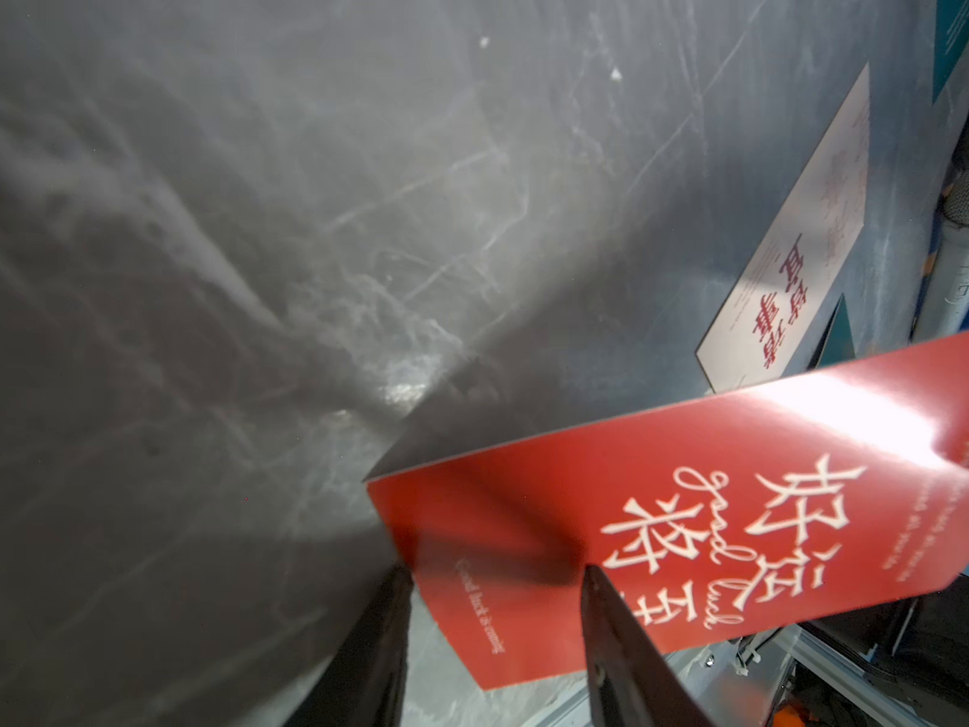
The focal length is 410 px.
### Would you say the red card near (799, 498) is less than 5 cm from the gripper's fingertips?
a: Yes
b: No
b

